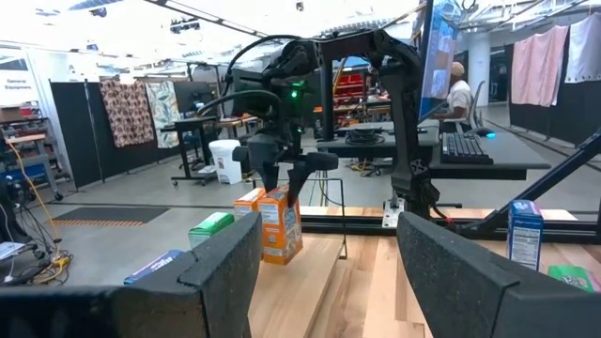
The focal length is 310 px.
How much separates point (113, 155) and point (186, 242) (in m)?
3.464

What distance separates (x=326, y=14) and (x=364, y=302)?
4967 mm

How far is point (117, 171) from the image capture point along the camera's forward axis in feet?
17.395

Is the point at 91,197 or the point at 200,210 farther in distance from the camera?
the point at 91,197

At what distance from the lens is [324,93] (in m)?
1.228

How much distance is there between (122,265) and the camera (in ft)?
8.027

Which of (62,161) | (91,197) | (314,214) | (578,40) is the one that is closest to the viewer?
(314,214)

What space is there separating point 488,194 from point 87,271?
3669 millimetres

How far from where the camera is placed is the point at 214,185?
432.9 centimetres

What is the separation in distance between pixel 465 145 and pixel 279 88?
3.096 ft

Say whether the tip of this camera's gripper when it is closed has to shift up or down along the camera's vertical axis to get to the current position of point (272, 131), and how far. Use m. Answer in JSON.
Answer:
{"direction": "up", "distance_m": 0.086}

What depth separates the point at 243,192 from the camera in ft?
12.759

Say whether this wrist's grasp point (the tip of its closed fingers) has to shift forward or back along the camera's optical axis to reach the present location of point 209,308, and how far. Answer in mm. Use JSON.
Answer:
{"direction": "back", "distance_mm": 47}

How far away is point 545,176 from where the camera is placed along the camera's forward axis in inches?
23.87

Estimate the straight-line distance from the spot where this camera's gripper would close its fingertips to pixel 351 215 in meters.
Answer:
0.755

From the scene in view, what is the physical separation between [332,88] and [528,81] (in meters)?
5.182

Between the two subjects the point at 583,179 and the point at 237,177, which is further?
the point at 237,177

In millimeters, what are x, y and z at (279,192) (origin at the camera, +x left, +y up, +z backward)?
(43, -36, -552)

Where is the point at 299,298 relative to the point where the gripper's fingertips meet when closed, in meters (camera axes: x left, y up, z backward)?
(0.016, -0.179, -0.367)

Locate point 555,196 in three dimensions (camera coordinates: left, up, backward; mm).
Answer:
(-2419, -239, -2884)

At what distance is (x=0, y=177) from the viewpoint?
2.637 meters

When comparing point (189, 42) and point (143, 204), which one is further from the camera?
point (189, 42)

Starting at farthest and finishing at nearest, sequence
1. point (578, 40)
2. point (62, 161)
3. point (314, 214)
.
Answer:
point (62, 161), point (578, 40), point (314, 214)

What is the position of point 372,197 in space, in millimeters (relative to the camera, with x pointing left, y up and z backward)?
(-748, -279, -3296)

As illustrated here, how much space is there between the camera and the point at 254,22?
4939 millimetres

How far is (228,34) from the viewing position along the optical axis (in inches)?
206.95

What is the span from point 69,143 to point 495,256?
583.4cm
